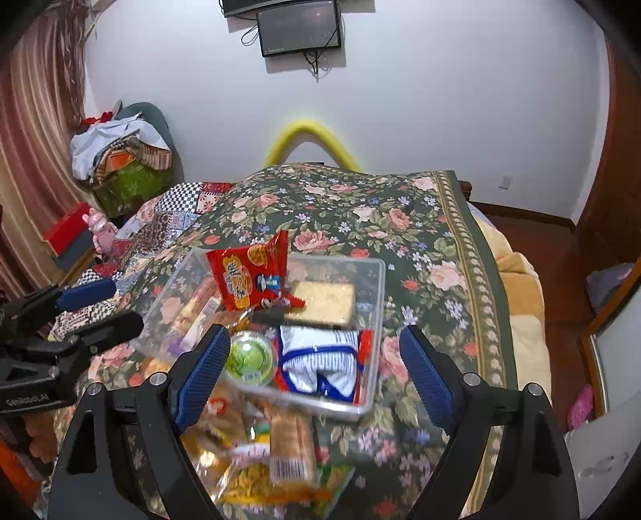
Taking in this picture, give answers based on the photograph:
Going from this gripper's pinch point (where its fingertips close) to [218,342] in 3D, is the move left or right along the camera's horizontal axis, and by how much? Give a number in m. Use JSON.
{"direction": "left", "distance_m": 0.042}

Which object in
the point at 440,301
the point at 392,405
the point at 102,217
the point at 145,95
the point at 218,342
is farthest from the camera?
the point at 145,95

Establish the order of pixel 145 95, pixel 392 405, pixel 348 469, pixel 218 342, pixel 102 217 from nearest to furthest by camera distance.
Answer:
1. pixel 218 342
2. pixel 348 469
3. pixel 392 405
4. pixel 102 217
5. pixel 145 95

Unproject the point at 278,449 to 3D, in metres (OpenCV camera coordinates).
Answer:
(-0.027, 0.139, 0.149)

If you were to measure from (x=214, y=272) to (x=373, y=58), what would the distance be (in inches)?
49.48

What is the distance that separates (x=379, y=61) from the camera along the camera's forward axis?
0.879 meters

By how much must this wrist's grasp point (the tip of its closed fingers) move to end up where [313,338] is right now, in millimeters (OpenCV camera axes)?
(-1, 33, 99)

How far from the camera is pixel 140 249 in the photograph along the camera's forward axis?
0.740 metres

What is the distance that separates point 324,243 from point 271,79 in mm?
1169

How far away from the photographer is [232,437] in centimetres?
15.9

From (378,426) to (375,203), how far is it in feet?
1.354

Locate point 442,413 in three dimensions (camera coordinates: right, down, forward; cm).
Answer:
(4.2, 4.8, 6.2)

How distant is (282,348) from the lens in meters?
0.238

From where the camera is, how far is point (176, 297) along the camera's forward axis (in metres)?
0.279

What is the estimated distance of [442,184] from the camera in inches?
18.91

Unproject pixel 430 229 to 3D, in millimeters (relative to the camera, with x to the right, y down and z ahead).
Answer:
(206, -64, 399)

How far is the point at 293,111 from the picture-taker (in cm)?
115.7

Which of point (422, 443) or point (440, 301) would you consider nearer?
point (422, 443)

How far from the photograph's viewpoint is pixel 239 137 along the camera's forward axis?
50.88 inches

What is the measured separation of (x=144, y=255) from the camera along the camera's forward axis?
710 millimetres

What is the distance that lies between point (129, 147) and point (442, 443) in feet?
5.667

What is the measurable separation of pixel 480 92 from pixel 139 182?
202.3cm

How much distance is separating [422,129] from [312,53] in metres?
0.705

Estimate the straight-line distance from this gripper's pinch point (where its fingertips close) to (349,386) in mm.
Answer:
109

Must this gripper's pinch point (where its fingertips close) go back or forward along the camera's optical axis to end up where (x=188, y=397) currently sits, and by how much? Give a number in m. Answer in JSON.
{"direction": "back", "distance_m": 0.065}

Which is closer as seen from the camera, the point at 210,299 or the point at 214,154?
the point at 210,299
